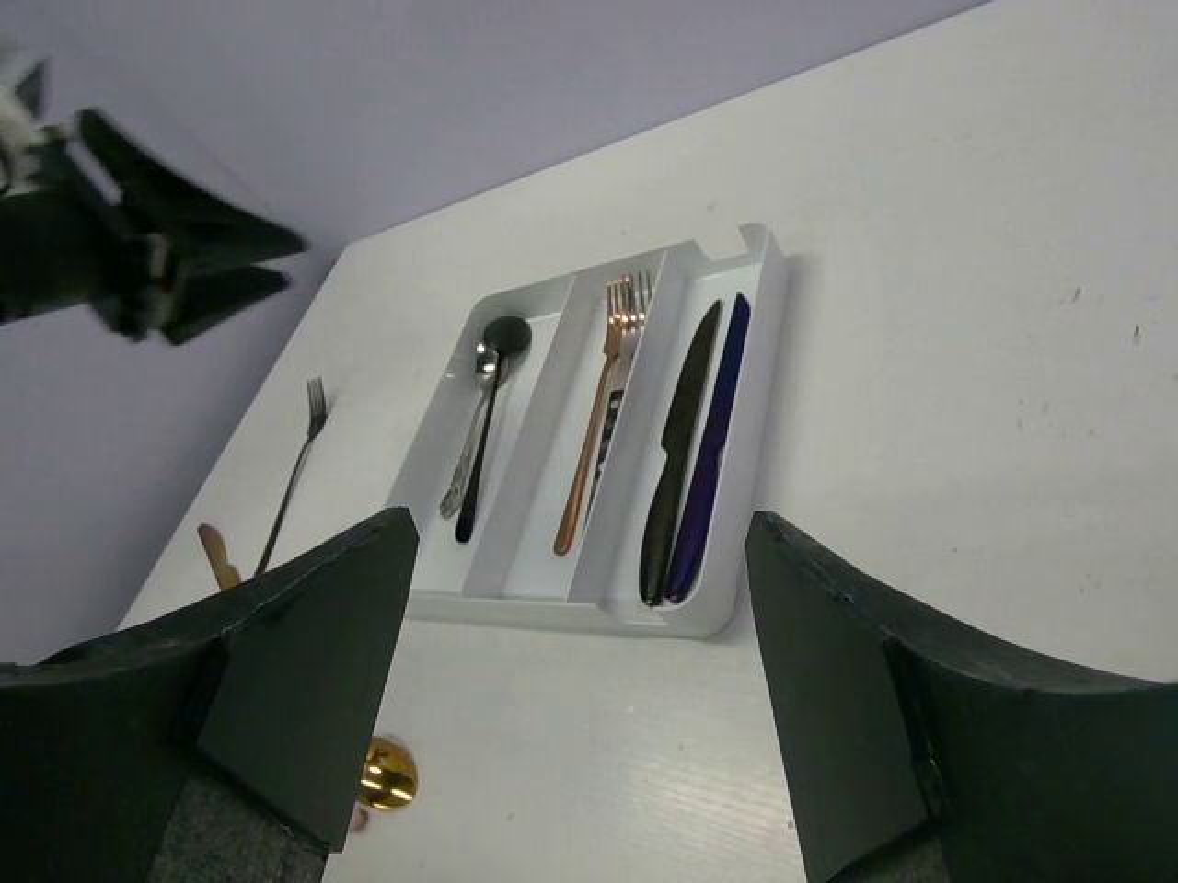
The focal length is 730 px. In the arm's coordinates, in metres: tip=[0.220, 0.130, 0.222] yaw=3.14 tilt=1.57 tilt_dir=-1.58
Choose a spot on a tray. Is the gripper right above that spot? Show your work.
Tray: at (553, 611)
Spot straight below the gripper: (884, 774)
Error right in the image ≈ -0.147 m
Error up in the image ≈ 0.099 m
Image right, in the arm's axes = (cos(yaw), sin(yaw)) = (cos(3.14), sin(3.14)) = (-1.000, 0.002)
Image up, in the arm's axes = (-sin(yaw), cos(yaw)) = (-0.002, -1.000)
Move = error right · image right + error up · image up = -0.147 · (-1.000, 0.002) + 0.099 · (-0.002, -1.000) = (0.147, -0.099) m
Goal = tip + move = (0.220, 0.130) + (0.147, -0.099) = (0.367, 0.031) m
Length of the move = √(0.147² + (-0.099)²) = 0.177 m
Lined up (within 0.02 m)? 0.177 ≥ 0.02, so no
